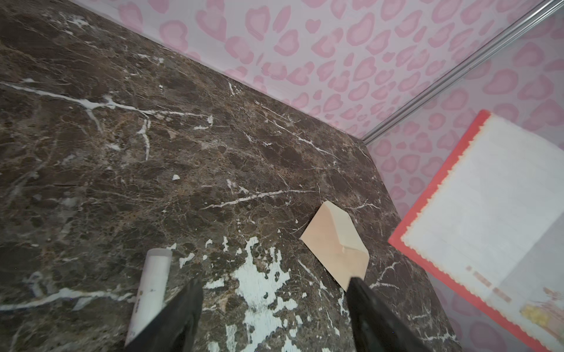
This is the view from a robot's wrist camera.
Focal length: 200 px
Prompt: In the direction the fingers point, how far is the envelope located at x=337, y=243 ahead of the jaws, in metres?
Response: roughly 0.242 metres

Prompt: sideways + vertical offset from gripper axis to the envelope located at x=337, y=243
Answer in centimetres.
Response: right by 13.4 centimetres, down by 21.3 centimetres

